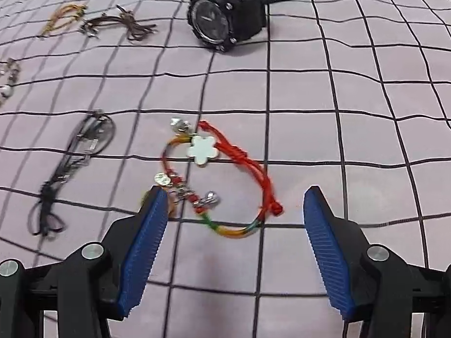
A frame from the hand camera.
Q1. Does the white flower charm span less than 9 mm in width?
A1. no

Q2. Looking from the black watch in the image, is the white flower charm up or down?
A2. down

